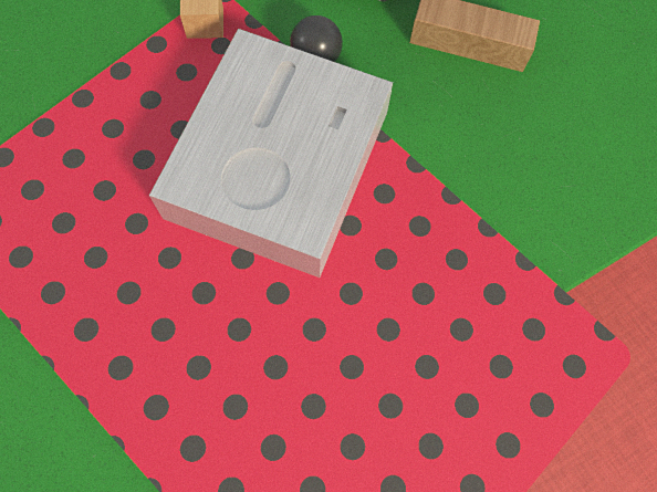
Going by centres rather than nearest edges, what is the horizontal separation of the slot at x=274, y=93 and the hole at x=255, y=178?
2.6 in
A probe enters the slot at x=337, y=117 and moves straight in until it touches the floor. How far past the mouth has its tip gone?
0.2 in
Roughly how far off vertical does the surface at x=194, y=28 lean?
0°
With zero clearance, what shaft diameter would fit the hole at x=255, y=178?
1.8 in
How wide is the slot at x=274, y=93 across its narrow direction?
0.5 in
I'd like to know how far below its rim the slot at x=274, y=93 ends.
0.2 in
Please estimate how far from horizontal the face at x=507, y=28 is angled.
0°
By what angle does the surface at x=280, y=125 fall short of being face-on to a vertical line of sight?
0°
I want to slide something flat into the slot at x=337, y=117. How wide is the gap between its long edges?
0.3 in
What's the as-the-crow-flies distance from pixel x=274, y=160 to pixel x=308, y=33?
4.2 in
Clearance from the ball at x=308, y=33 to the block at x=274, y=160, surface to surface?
0.2 in
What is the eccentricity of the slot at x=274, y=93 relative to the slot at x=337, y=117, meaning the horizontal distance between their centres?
1.9 in
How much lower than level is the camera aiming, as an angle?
71°
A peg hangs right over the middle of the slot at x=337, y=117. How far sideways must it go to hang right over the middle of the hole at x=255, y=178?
2.8 in
